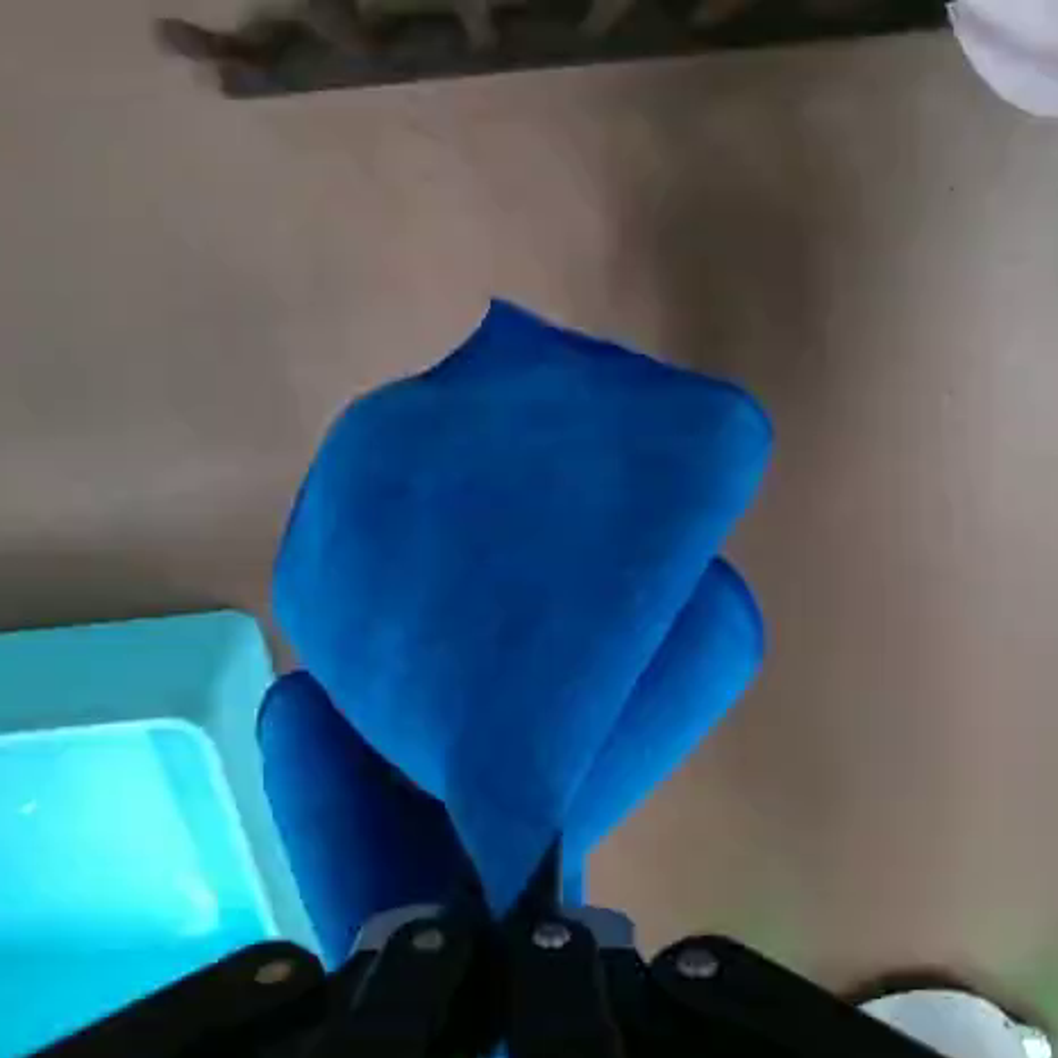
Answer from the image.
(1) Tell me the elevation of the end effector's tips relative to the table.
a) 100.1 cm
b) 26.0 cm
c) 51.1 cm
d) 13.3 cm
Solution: b) 26.0 cm
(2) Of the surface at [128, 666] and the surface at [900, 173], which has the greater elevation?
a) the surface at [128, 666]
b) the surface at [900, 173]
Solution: a) the surface at [128, 666]
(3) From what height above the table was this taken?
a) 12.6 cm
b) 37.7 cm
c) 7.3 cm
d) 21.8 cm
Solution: b) 37.7 cm
